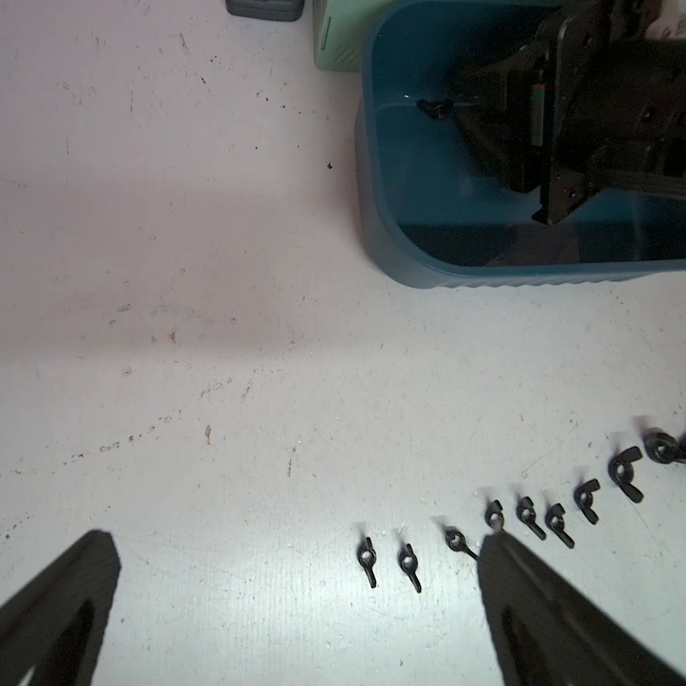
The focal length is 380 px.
- fingertip-to-dark teal storage box at [445, 224] lateral offset: right: 107mm
- TCP vertical move in camera frame for the dark teal storage box at [445, 224]: up
- TCP to the dark teal storage box at [445, 224] along tool axis: 217mm
